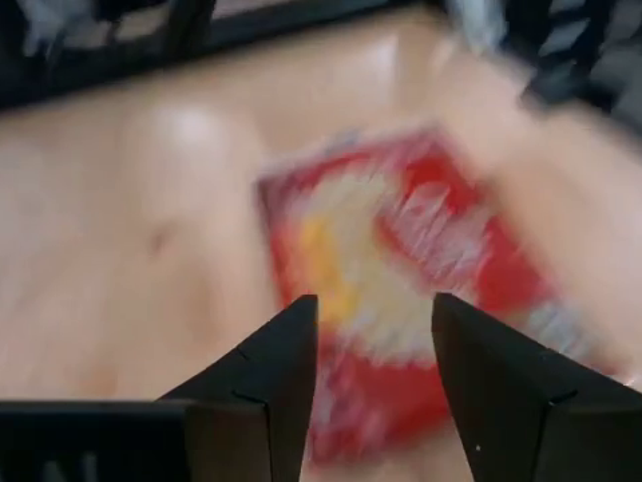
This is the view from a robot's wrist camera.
* **the point at (165, 114) vs the point at (392, 189) closest:** The point at (392, 189)
* **the point at (589, 309) depth estimate:** 0.162 m
* **the point at (543, 339) camera range:** 0.142 m
